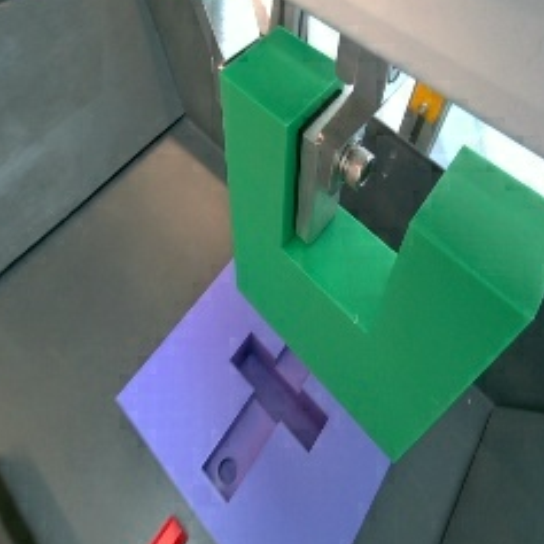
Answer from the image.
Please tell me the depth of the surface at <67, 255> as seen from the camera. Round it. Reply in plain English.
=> The surface at <67, 255> appears at a camera distance of 47 cm.
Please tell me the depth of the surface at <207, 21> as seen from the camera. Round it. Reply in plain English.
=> The surface at <207, 21> appears at a camera distance of 12 cm.
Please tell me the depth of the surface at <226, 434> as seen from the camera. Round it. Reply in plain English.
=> The surface at <226, 434> appears at a camera distance of 35 cm.
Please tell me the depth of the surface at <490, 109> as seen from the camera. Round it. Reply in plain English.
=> The surface at <490, 109> appears at a camera distance of 6 cm.
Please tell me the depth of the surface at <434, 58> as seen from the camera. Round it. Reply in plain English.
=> The surface at <434, 58> appears at a camera distance of 7 cm.
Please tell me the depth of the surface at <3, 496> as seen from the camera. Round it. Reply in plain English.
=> The surface at <3, 496> appears at a camera distance of 34 cm.
